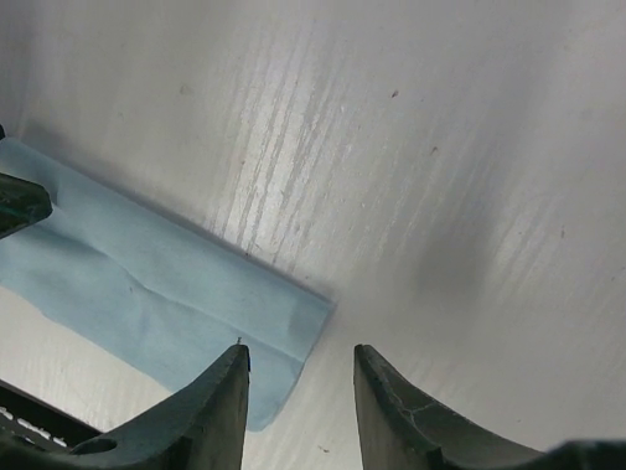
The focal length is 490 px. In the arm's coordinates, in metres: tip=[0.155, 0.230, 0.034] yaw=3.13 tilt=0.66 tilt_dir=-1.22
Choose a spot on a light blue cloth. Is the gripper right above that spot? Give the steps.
Light blue cloth: at (143, 285)
Going straight down, the gripper lands at: (321, 327)
Gap right in the picture: about -0.071 m
Gap up in the picture: about 0.010 m
Picture right, in the arm's axes = (cos(yaw), sin(yaw)) = (cos(3.13), sin(3.13)) = (-1.000, 0.012)
Picture up, in the arm's axes = (-sin(yaw), cos(yaw)) = (-0.012, -1.000)
Move = gap right * picture right + gap up * picture up = -0.071 * (-1.000, 0.012) + 0.010 * (-0.012, -1.000) = (0.071, -0.011) m
Target = tip + move = (0.155, 0.230) + (0.071, -0.011) = (0.226, 0.219) m
Length of the move = sqrt(0.071^2 + (-0.011)^2) = 0.072 m
Lined up (within 0.02 m)? 0.072 >= 0.02, so no
